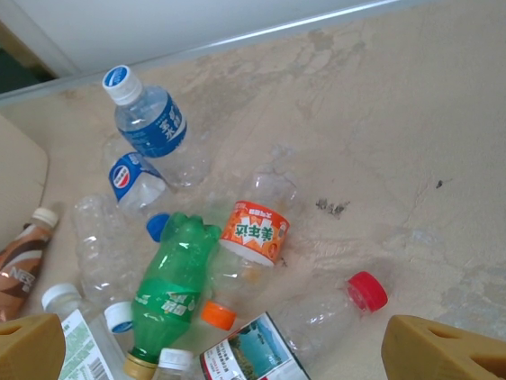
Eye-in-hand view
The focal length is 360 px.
[request] Turn the picture a full 360 degrees. Is the green bottle at [170, 291] now to the right or left of the orange-labelled bottle at [256, 230]?
[reply] Left.
[request] If I put my fingers on the left side of the green bottle at [170, 291], from the camera's view, are they between the green bottle at [170, 291] and the orange-labelled bottle at [256, 230]?
[reply] No.
